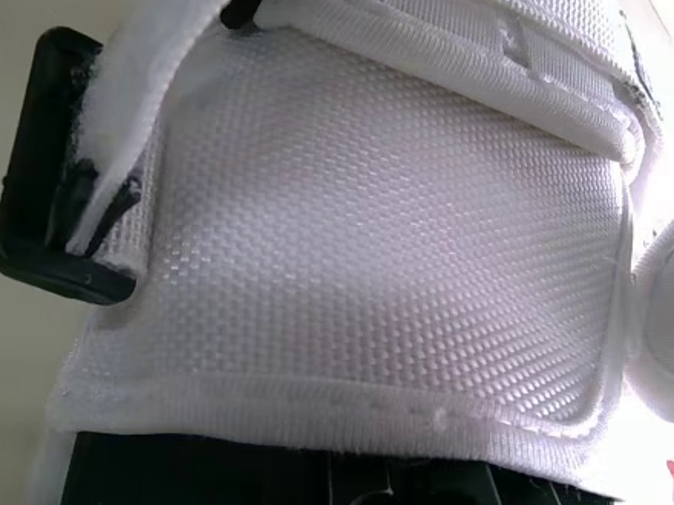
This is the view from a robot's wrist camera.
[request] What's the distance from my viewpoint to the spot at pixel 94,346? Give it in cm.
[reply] About 6.6 cm
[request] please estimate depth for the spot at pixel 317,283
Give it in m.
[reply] About 0.064 m
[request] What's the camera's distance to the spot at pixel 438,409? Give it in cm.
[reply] About 6.1 cm
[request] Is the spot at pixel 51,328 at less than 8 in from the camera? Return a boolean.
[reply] True
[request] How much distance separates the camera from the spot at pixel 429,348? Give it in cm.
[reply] About 6.4 cm
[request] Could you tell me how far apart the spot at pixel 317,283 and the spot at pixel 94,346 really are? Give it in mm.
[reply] About 27 mm
